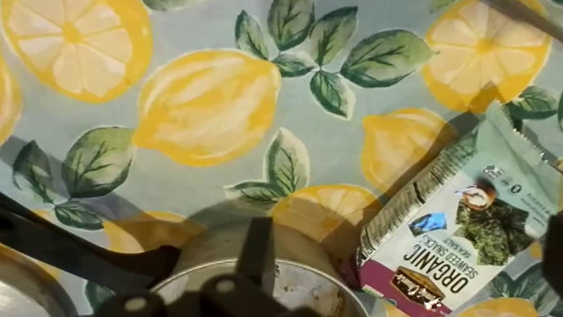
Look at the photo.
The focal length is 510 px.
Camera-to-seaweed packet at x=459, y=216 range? 29.9 cm
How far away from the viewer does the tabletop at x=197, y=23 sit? 27.8 cm
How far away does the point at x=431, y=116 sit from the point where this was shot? 30.9 cm
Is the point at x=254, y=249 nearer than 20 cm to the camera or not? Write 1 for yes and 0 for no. 1
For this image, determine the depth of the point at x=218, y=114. 30.2 cm
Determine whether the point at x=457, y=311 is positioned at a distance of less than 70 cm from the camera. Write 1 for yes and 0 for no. 1
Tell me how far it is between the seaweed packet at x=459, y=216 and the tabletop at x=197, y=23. 18.7 cm
